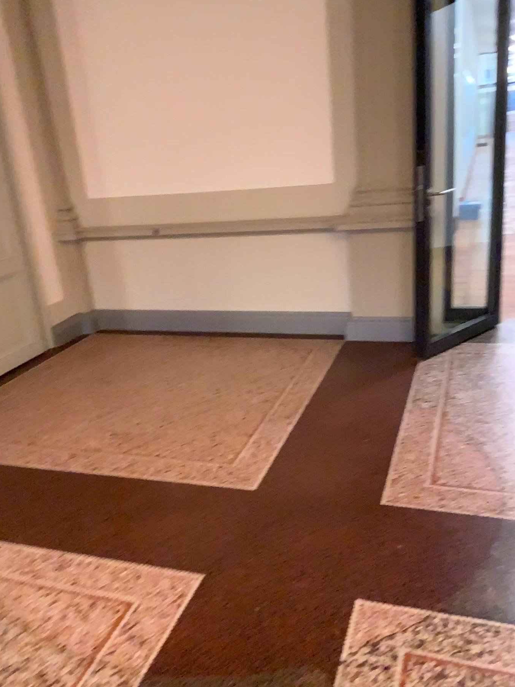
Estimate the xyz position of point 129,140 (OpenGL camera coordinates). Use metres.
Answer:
(-0.98, 1.55, -4.65)

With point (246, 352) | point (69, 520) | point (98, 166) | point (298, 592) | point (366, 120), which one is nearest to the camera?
point (298, 592)

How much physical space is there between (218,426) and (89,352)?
1799mm

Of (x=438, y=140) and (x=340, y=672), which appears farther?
(x=438, y=140)

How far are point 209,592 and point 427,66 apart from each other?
139 inches

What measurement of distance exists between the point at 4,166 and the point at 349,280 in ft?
8.72

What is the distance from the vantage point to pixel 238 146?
4.40 metres

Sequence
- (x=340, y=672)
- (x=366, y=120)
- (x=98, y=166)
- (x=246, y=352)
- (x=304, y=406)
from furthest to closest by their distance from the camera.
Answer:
(x=98, y=166) > (x=246, y=352) > (x=366, y=120) > (x=304, y=406) > (x=340, y=672)

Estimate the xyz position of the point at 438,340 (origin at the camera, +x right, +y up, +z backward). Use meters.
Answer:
(1.21, 0.02, -4.08)

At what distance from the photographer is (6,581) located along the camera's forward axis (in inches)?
89.5

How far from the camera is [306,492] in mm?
2672

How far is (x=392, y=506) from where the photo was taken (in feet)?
8.22

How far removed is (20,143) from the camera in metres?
4.62

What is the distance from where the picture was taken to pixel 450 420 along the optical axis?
3.16 meters

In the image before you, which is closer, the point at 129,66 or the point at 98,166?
the point at 129,66

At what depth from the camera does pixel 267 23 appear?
13.3 ft

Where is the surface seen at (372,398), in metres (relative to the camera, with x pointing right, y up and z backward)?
(0.66, -0.31, -3.52)

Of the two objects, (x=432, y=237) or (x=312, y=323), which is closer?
(x=432, y=237)

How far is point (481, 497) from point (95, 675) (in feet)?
5.25

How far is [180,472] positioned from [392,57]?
284cm

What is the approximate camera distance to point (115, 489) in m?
2.83

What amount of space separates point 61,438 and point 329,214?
2.35m

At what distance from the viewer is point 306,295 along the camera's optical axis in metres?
4.59
